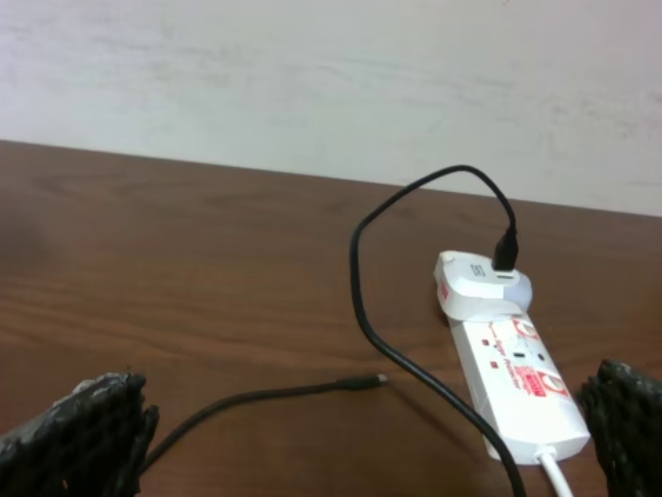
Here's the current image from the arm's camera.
Let me know how far beyond point column 450, row 434 the pale wall at column 330, row 83 sits along the viewing direction.

Along the optical axis, the pale wall at column 330, row 83 is offset behind point column 450, row 434 by 0.260 m.

Is the white adapter at column 477, row 280 or point column 309, row 153 the nearer one?

Of point column 309, row 153 and the white adapter at column 477, row 280, the one nearer the lens is the white adapter at column 477, row 280.

Quick one: depth of point column 32, row 370?

From the viewpoint of this photo, point column 32, row 370 is 0.301 m away.

